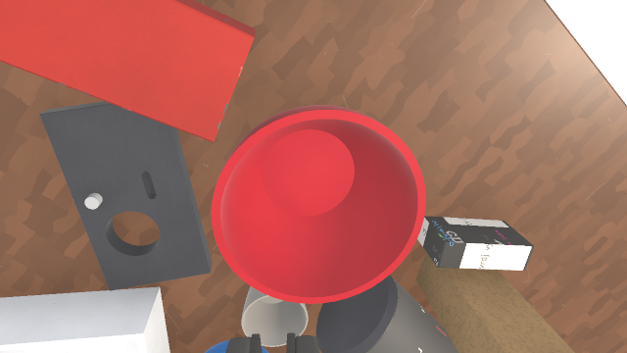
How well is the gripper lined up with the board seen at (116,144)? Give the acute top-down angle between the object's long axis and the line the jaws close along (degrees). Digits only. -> 84
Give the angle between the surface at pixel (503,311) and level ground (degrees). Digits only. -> 90
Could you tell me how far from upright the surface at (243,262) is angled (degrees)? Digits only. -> 5
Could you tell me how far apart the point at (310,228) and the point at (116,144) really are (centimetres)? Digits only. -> 14
